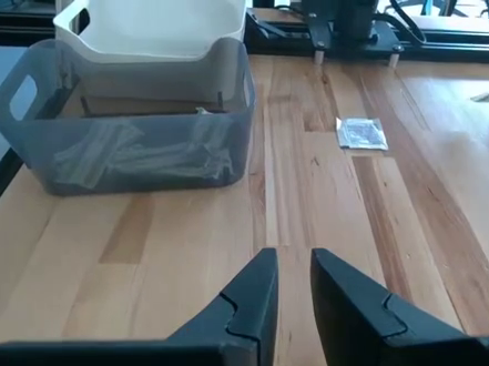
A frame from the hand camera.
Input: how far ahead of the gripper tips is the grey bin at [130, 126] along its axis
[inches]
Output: 6.9
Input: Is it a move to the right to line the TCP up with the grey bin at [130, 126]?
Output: Nope
